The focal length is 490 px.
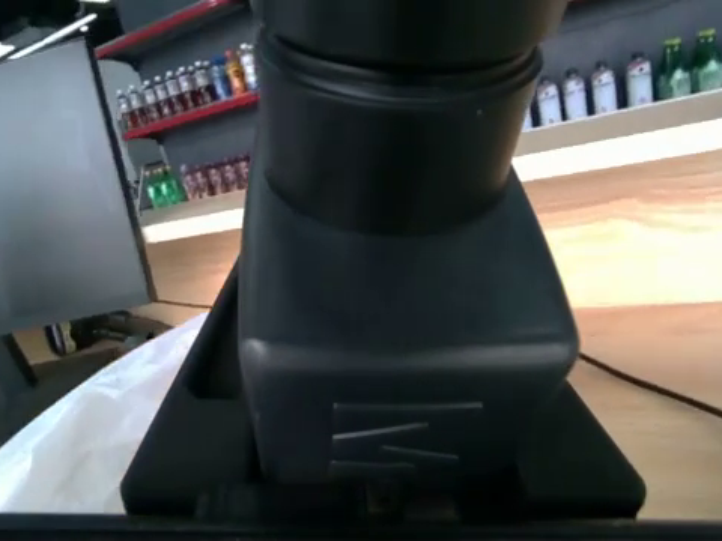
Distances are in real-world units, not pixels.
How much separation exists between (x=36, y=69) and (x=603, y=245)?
56.0 cm

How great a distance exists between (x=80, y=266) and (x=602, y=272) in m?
0.499

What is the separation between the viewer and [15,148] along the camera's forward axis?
47.8cm

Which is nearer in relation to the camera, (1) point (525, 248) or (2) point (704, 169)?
(1) point (525, 248)

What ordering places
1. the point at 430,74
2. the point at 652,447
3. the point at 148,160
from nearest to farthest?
the point at 430,74 < the point at 652,447 < the point at 148,160

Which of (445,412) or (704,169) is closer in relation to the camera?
(445,412)

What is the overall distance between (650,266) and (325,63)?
17.58 inches

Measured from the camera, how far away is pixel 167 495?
64mm

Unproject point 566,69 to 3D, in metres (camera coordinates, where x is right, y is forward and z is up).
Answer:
(0.627, 1.559, 0.618)

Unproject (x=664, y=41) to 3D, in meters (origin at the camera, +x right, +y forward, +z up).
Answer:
(0.852, 1.453, 0.649)

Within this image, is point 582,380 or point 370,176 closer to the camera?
point 370,176

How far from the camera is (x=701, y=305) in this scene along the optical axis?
0.420 m

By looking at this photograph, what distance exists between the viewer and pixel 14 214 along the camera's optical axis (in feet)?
1.604

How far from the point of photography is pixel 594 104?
147.9 cm

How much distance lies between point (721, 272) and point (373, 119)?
455 millimetres

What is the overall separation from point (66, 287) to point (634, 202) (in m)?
0.538

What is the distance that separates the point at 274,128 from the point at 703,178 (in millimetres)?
425

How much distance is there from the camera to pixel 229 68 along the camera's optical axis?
161.2 centimetres

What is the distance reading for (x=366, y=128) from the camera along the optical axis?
53 millimetres

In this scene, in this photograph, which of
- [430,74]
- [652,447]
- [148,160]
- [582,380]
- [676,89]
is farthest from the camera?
[148,160]

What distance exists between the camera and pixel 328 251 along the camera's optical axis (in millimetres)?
61

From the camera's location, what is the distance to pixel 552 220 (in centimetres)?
43.9

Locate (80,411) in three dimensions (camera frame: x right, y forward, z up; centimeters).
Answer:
(-10.7, 17.8, -5.4)
